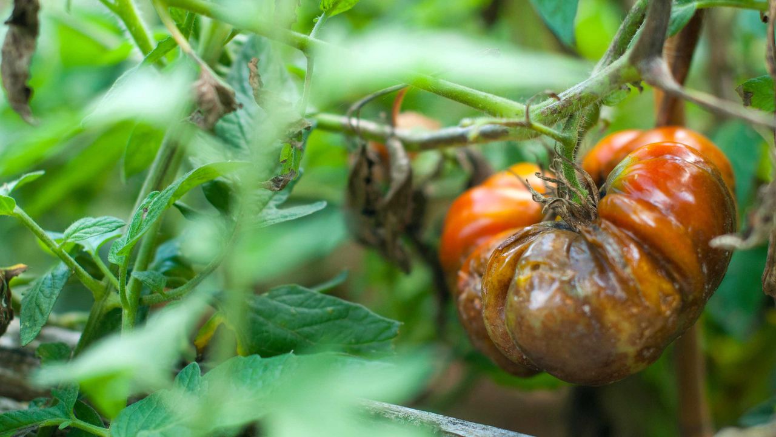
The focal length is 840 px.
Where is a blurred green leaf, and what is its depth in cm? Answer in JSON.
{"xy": [310, 324], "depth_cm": 30.1}
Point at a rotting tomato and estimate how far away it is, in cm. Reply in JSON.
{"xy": [615, 270], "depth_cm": 24.7}
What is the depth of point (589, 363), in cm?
24.7
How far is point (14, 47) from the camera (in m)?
0.300
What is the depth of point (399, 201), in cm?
38.1
